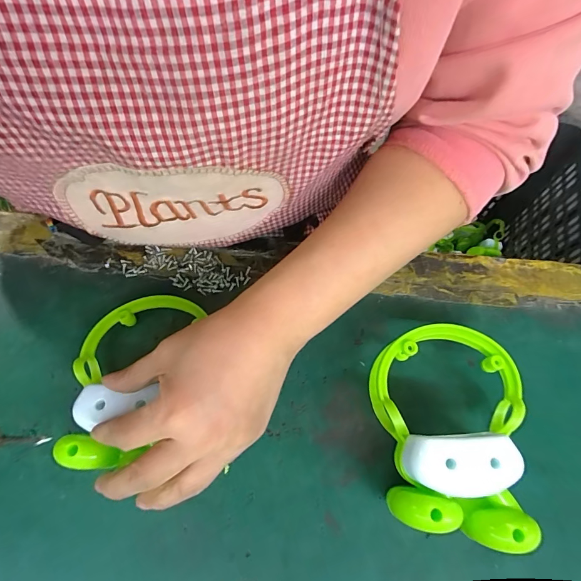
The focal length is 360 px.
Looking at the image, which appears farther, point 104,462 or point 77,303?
point 77,303

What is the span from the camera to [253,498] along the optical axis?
9.84 inches

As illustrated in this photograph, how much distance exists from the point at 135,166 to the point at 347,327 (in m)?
0.194

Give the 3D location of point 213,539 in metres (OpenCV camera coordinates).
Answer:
(-0.052, 0.168, 0.243)

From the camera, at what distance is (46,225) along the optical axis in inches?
13.01

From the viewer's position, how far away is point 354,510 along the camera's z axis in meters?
0.248

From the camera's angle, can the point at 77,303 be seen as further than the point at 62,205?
Yes

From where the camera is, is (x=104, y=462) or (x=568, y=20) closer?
(x=568, y=20)

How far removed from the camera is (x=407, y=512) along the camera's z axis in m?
0.217

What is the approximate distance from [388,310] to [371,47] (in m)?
0.198

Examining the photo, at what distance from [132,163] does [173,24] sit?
2.48 inches

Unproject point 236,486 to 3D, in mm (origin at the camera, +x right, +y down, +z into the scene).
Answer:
(-38, 138, 254)

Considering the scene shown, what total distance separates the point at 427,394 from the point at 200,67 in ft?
0.848

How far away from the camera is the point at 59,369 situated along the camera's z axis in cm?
28.6

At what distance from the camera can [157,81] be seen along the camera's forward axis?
0.138m

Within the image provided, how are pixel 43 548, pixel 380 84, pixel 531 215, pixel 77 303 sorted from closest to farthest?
pixel 380 84 < pixel 43 548 < pixel 77 303 < pixel 531 215

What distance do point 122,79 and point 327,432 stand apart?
0.803 ft

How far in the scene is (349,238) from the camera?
8.55 inches

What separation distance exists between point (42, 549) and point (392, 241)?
306 mm

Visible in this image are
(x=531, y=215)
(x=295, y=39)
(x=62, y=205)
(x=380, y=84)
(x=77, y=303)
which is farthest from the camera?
(x=531, y=215)

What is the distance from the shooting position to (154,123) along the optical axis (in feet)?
0.491

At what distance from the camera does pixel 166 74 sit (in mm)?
136

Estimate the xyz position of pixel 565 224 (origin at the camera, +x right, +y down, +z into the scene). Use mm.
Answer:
(592, -142, 774)
